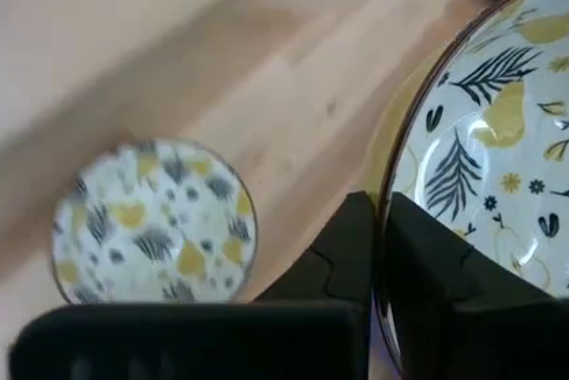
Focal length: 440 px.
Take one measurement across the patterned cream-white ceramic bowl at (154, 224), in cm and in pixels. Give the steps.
Actual span ≈ 12.0 cm
Edge pixels: (55, 221), (255, 221)
Span in pixels = 255 - 55 = 200 px
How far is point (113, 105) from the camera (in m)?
0.333
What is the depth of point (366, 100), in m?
0.452
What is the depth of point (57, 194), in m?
0.300
